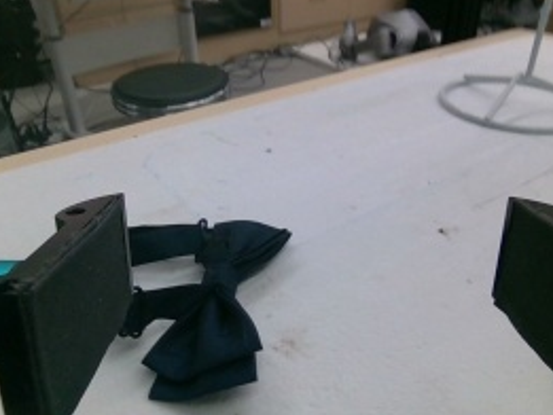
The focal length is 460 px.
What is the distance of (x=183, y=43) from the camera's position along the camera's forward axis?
2.012 m

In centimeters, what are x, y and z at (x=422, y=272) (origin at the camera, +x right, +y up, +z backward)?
(8.0, -3.5, -25.3)

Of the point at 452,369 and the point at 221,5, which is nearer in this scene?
the point at 452,369

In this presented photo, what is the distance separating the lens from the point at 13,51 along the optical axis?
2.371 meters

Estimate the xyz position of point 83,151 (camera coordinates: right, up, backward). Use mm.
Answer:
(-164, 48, -385)

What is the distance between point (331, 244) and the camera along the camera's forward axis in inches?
10.82

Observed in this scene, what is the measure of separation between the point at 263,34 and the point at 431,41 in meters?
1.031

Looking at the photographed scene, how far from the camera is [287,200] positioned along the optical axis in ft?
1.034

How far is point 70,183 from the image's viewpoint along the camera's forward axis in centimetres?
34.1

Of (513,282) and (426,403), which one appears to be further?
(426,403)

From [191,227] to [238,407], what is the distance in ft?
0.341

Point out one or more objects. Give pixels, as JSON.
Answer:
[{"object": "bow tie", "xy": [204, 308]}]

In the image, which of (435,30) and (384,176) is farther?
(435,30)

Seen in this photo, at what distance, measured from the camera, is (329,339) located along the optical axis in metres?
0.217

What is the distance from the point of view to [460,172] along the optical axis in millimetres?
340

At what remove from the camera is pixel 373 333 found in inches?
8.60

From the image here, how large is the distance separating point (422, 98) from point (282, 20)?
8.602 feet

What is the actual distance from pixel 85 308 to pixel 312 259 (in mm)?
194
